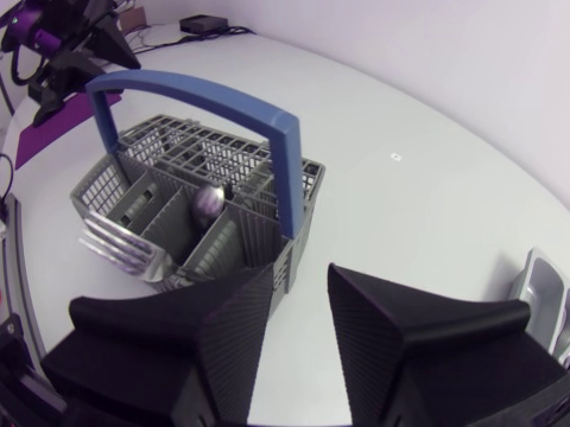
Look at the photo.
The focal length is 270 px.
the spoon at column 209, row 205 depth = 0.209 m.
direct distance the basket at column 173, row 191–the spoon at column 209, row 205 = 0.061 m.
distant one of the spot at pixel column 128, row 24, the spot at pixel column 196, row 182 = The spot at pixel column 128, row 24.
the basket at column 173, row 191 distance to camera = 0.245 m.
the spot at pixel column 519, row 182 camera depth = 0.413 m.
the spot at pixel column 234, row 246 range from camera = 0.230 m.
